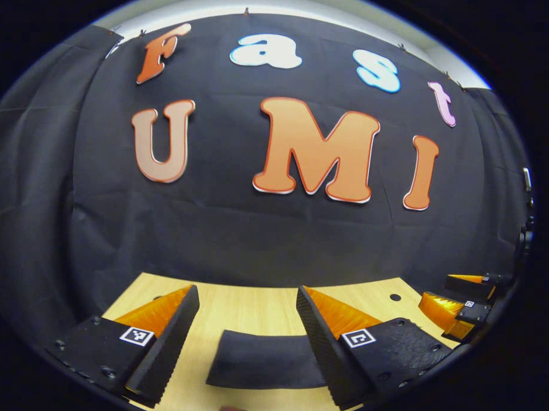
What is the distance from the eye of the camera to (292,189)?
19.85 inches

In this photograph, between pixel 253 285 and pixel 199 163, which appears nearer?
pixel 199 163

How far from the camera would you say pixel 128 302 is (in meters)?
0.41

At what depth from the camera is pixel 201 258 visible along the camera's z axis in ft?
1.95

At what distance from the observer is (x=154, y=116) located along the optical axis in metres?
0.46

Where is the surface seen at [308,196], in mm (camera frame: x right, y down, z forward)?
(93, -27, 515)

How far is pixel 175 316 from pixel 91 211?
78.8 centimetres

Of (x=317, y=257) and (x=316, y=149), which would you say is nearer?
(x=316, y=149)

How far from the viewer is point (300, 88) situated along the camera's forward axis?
1.378 ft

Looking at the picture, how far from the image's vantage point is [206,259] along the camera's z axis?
0.60 m

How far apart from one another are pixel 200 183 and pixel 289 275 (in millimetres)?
445

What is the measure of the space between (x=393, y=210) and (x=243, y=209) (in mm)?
493

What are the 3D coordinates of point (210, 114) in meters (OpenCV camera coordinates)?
(-0.170, -0.296, 0.458)

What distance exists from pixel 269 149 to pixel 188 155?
0.24 metres

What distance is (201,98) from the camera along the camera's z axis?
1.460 ft

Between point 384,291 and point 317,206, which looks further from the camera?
point 384,291

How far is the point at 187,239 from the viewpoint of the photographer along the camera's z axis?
572 millimetres

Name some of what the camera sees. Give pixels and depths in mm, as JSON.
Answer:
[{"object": "table", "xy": [249, 306], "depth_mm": 535}]
